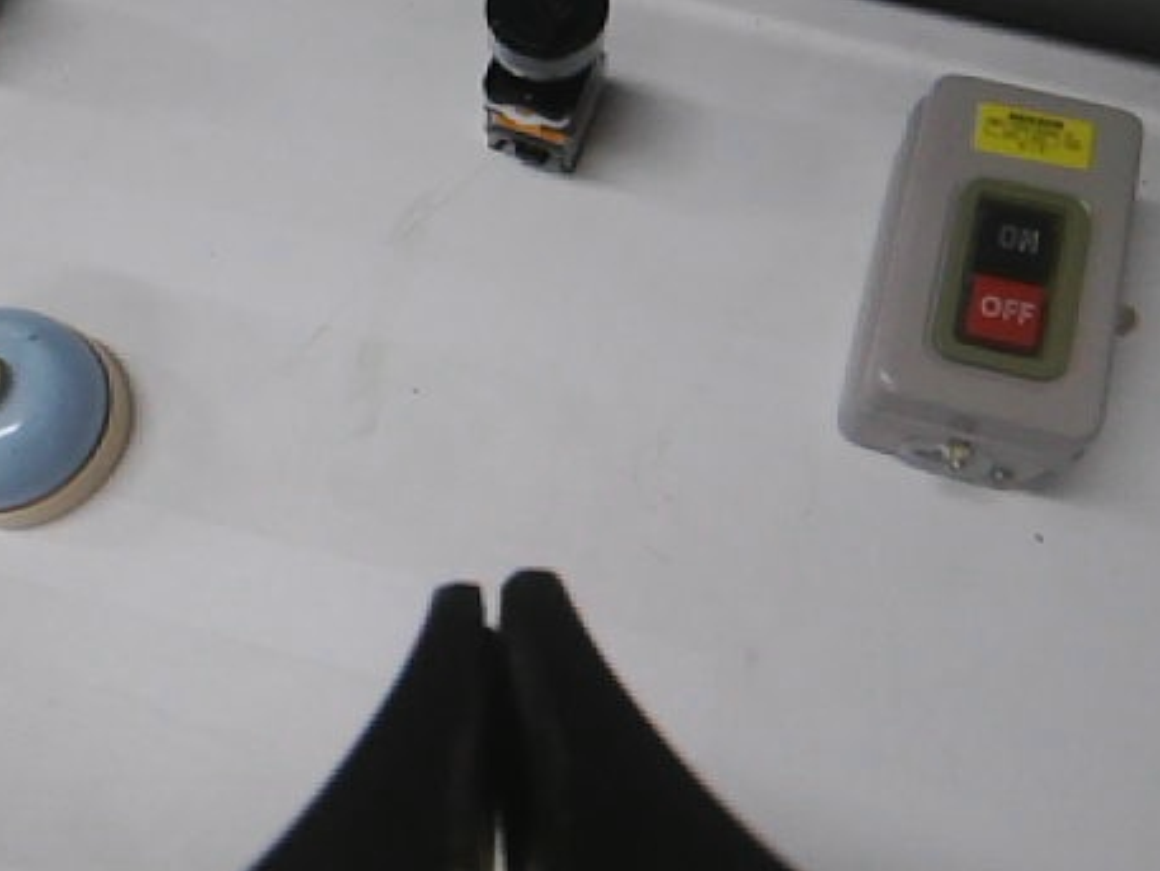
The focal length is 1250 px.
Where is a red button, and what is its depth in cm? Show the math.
Pixel: (1006, 311)
Edge pixels: (965, 305), (1044, 323)
Size in pixels = √((1044 - 965)² + (323 - 305)²) = 81 px
Actual size ≈ 2.0 cm
Distance = focal length × actual size / size in pixels = 1250 × 2.0 / 81 = 30.9 cm
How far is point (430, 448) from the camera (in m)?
0.366
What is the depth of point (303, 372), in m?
0.376
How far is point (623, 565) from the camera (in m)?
0.352
